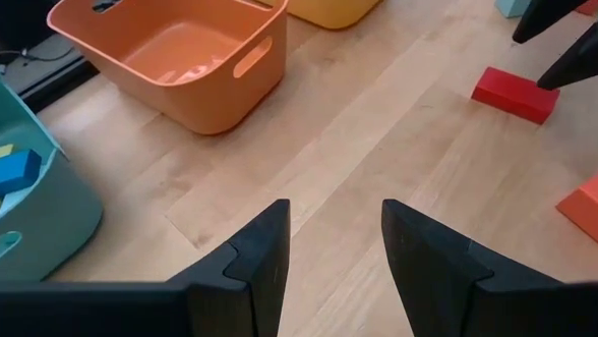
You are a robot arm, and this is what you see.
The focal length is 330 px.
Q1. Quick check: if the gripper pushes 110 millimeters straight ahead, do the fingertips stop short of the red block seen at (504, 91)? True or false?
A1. true

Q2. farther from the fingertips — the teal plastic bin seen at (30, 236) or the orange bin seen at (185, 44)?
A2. the orange bin

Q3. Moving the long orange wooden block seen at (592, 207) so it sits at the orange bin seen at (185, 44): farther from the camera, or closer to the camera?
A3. farther

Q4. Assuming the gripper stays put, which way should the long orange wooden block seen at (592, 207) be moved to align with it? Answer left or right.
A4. left

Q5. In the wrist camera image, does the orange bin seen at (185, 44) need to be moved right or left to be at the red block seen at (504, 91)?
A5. right

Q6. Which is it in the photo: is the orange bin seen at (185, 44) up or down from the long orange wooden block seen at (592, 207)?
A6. up

